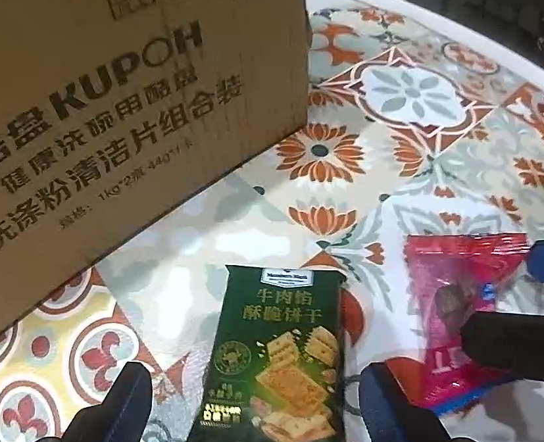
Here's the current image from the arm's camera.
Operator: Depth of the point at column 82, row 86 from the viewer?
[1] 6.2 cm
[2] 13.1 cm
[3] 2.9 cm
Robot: 2
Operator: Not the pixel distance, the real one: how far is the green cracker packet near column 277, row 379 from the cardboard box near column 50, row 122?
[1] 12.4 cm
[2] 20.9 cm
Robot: 1
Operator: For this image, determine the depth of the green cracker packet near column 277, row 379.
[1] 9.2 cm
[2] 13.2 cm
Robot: 2
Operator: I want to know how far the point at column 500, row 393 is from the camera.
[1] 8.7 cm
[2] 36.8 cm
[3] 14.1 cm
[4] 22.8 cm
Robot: 3
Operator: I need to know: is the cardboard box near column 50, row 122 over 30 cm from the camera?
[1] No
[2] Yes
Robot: 1
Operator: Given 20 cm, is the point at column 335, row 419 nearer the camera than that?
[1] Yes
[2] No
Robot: 1
